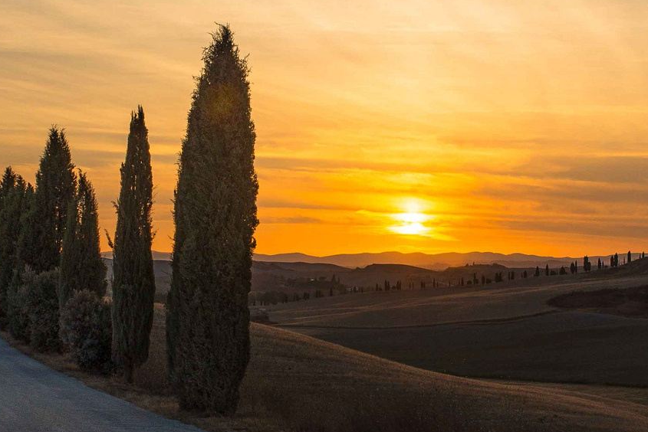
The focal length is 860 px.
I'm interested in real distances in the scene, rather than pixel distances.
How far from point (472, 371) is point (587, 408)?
2375 centimetres

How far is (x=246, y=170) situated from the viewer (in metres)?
17.6

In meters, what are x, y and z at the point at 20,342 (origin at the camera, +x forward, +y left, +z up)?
(35.59, 12.65, -5.20)

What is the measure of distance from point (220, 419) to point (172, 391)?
181cm

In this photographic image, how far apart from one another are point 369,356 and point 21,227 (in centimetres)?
1616

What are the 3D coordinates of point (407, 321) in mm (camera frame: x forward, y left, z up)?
(73961, -6798, -8616)

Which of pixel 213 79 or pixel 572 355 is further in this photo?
pixel 572 355

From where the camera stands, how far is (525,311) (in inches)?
2915

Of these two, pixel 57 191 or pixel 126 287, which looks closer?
pixel 126 287

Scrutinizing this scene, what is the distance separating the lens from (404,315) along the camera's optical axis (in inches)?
3033

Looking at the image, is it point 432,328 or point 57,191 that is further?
point 432,328

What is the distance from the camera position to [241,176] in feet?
57.7

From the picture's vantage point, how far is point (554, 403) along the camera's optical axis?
2387cm

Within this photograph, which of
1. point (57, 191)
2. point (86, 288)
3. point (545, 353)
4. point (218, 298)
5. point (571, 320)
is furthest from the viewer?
point (571, 320)

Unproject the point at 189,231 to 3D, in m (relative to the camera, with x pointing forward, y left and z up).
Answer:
(17.56, 2.79, -0.30)

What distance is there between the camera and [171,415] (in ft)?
55.4

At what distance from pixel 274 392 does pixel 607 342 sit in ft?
136

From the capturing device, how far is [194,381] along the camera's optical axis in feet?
55.8

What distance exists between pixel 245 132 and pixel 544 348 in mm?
40908

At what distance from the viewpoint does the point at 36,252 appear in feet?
114

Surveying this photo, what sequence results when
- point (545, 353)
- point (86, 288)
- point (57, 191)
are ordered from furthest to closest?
point (545, 353)
point (57, 191)
point (86, 288)

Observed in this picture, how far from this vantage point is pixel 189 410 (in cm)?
1713

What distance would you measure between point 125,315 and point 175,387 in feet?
19.4
